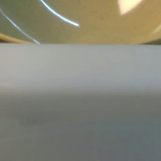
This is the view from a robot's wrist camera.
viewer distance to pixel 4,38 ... 24.5 centimeters
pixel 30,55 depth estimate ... 14.2 centimeters
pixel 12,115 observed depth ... 14.7 centimeters
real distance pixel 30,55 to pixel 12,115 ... 2.8 centimeters
